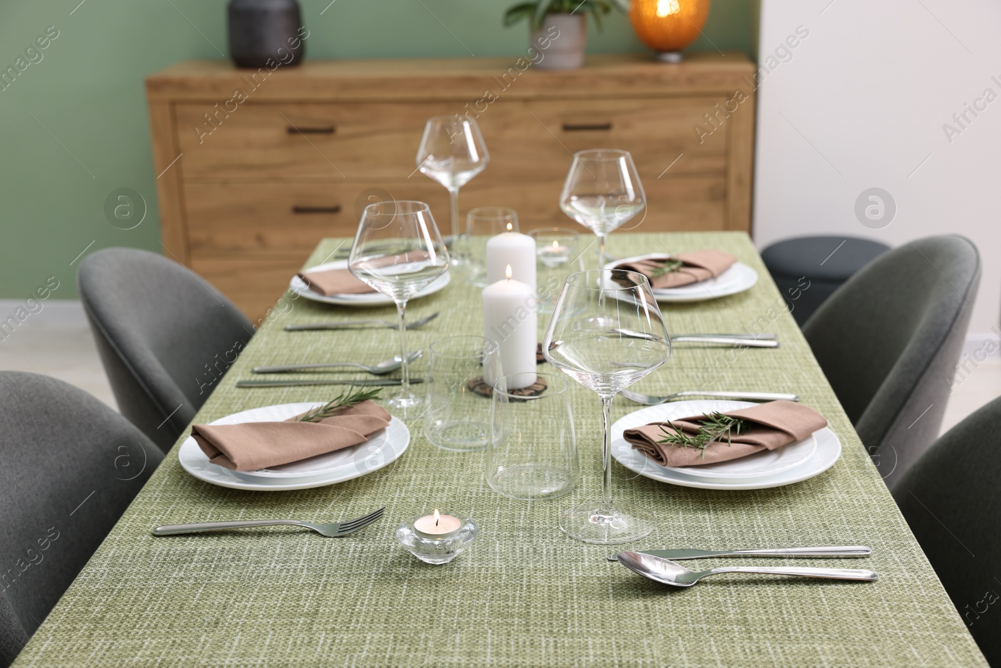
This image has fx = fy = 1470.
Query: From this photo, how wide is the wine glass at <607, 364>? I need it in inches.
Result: Looks like 3.7 inches.
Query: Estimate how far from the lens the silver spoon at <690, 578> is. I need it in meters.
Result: 1.199 meters.
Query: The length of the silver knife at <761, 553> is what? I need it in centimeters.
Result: 22.0 centimeters end to end.
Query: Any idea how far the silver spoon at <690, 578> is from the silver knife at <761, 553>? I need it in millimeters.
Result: Roughly 72 millimeters in a straight line.
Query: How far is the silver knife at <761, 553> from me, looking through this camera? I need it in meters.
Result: About 1.229 meters from the camera.
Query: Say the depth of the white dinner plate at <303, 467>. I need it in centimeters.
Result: 137.1 centimeters.
